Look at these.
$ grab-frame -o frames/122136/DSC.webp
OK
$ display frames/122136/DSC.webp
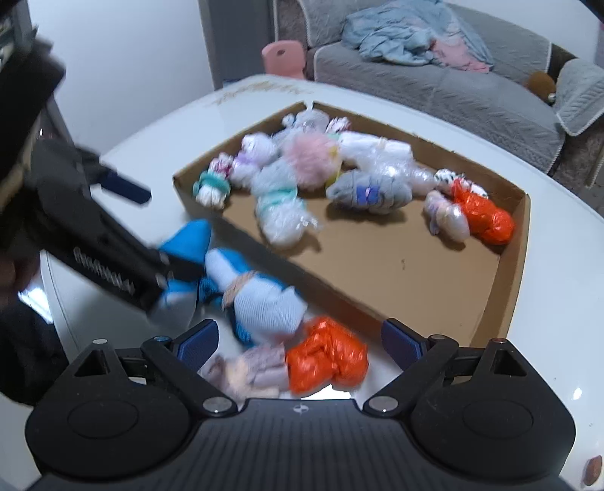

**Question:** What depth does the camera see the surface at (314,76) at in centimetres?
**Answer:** 97.1 centimeters.

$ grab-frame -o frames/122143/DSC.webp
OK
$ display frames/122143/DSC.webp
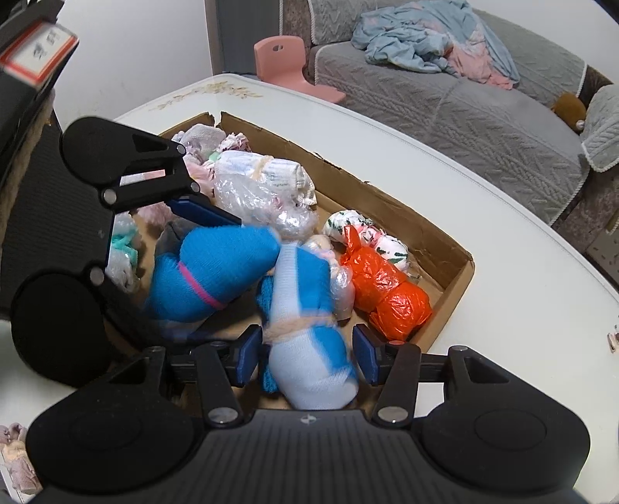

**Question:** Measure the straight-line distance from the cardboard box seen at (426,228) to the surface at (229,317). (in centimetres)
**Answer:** 14.5 centimeters.

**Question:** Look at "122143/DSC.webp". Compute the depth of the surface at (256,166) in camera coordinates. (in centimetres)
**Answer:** 20.5 centimeters.

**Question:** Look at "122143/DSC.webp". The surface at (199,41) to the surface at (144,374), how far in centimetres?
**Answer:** 129.8 centimeters.

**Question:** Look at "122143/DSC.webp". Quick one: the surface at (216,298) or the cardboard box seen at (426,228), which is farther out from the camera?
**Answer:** The cardboard box seen at (426,228).

